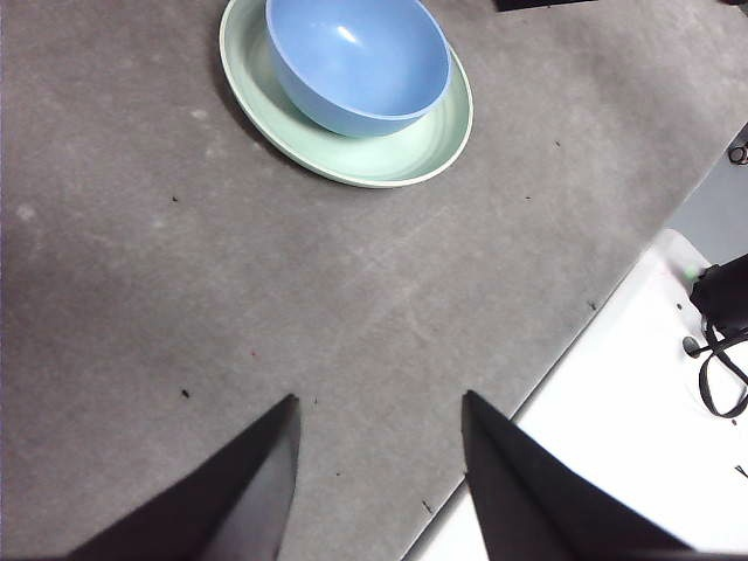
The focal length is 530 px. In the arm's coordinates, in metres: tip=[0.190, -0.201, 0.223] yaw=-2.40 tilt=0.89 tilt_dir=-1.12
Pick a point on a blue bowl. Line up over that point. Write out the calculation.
Blue bowl: at (365, 64)
Spot straight below the gripper: (262, 497)
Offset right in the image: about 0.047 m
Offset up in the image: about 0.325 m
Image right, in the arm's axes = (cos(yaw), sin(yaw)) = (cos(-2.40), sin(-2.40)) = (-0.737, -0.675)
Image up, in the arm's axes = (-sin(yaw), cos(yaw)) = (0.675, -0.737)
Move = offset right * image right + offset up * image up = 0.047 * (-0.737, -0.675) + 0.325 * (0.675, -0.737) = (0.185, -0.271) m
Target = tip + move = (0.190, -0.201) + (0.185, -0.271) = (0.375, -0.472) m
Distance to move = sqrt(0.185^2 + (-0.271)^2) = 0.328 m
Lined up before moving (within 0.02 m)? 0.328 >= 0.02, so no
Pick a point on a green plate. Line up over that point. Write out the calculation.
Green plate: at (409, 157)
Spot straight below the gripper: (262, 497)
Offset right in the image: about 0.088 m
Offset up in the image: about 0.250 m
Image right, in the arm's axes = (cos(yaw), sin(yaw)) = (cos(-2.40), sin(-2.40)) = (-0.737, -0.675)
Image up, in the arm's axes = (-sin(yaw), cos(yaw)) = (0.675, -0.737)
Move = offset right * image right + offset up * image up = 0.088 * (-0.737, -0.675) + 0.250 * (0.675, -0.737) = (0.104, -0.244) m
Target = tip + move = (0.190, -0.201) + (0.104, -0.244) = (0.294, -0.445) m
Distance to move = sqrt(0.104^2 + (-0.244)^2) = 0.265 m
Lined up before moving (within 0.02 m)? 0.265 >= 0.02, so no
